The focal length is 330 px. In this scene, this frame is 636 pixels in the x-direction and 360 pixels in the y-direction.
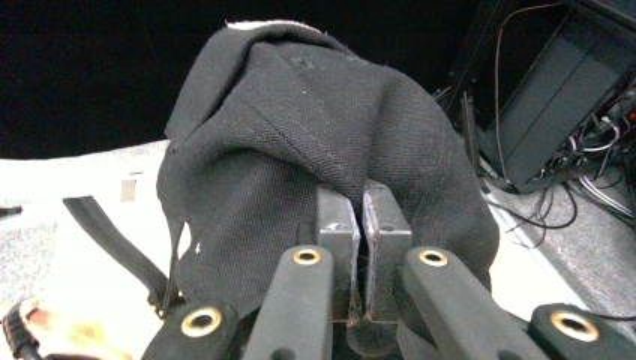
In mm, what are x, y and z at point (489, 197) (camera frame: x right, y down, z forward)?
(740, 75, 1396)

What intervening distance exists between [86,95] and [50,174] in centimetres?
51.2

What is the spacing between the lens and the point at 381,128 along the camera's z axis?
0.392 feet

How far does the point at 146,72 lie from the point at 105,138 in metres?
0.302

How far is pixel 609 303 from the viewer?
3.722ft

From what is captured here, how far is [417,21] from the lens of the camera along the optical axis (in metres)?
1.163

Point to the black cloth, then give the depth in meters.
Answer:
(300, 128), 0.093 meters

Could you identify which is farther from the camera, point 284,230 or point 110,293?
point 110,293

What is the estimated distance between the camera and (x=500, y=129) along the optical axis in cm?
135.8

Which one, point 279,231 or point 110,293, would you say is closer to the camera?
point 279,231

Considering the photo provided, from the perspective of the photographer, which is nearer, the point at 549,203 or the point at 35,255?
the point at 35,255

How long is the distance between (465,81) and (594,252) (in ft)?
2.748

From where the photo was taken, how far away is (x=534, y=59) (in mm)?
1141

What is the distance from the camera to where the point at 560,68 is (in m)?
1.081

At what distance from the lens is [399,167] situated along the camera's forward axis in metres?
0.116

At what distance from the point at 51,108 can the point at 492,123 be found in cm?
158.6

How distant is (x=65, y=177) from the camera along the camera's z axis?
49.16 inches

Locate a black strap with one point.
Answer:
(113, 233)

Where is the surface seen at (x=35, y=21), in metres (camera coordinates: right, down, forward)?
(-0.683, -0.383, 0.785)
